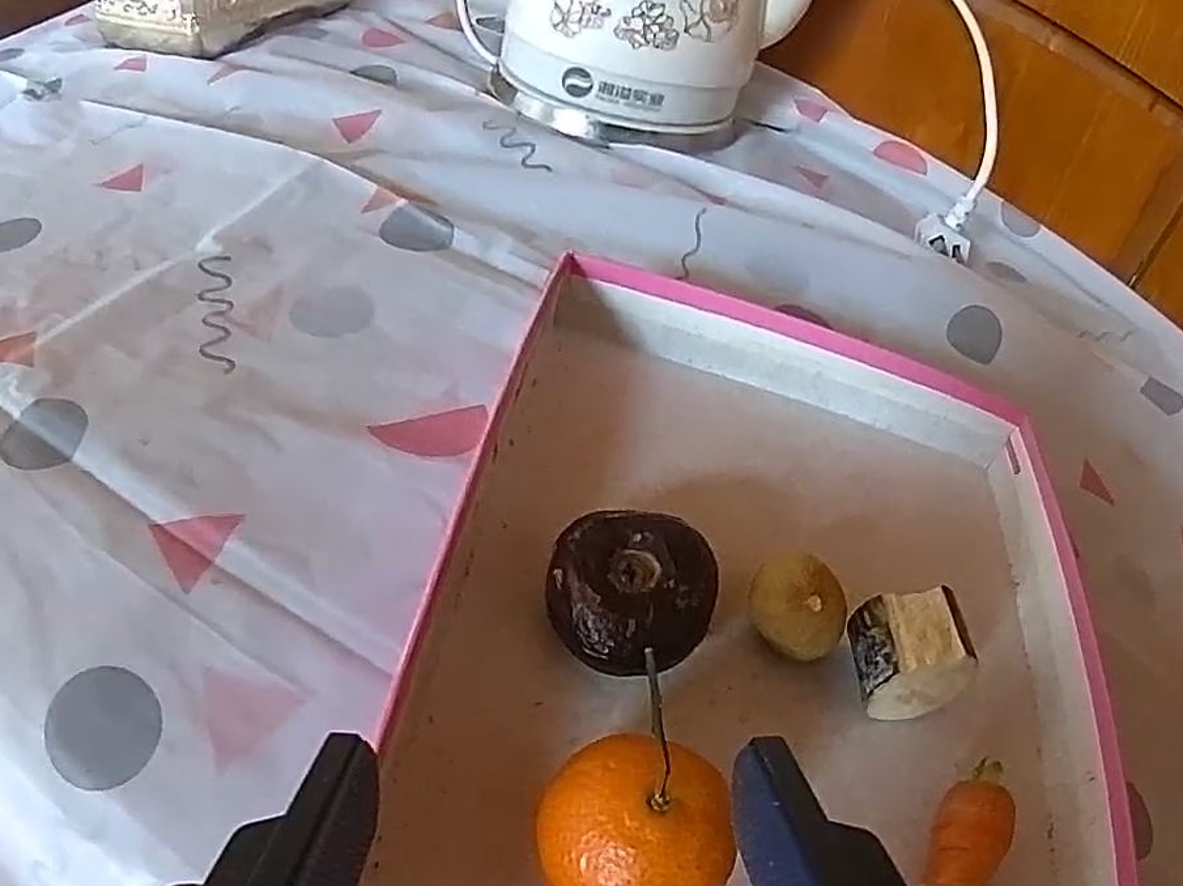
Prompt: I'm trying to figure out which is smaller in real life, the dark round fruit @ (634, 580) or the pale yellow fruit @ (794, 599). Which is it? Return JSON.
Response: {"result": "pale yellow fruit"}

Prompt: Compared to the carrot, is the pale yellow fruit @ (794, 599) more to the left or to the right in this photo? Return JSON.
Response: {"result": "left"}

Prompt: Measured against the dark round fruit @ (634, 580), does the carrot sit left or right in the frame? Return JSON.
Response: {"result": "right"}

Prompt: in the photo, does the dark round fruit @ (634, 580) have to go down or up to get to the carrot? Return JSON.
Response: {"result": "down"}

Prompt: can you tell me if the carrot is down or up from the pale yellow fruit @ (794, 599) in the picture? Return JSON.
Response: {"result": "down"}

